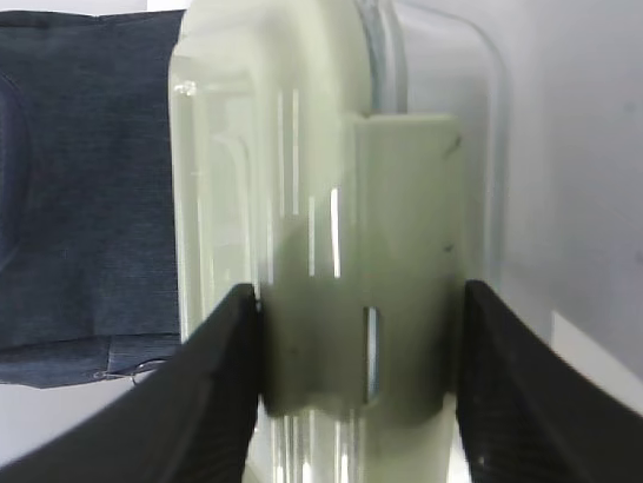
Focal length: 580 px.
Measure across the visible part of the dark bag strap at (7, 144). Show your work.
Real size: about 9.9 cm
Endpoints: (7, 78), (7, 264)
Size in the image = 264 - 78 = 186 px
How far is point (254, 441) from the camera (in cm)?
11.1
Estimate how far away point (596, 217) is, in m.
0.111
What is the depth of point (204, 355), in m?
0.088
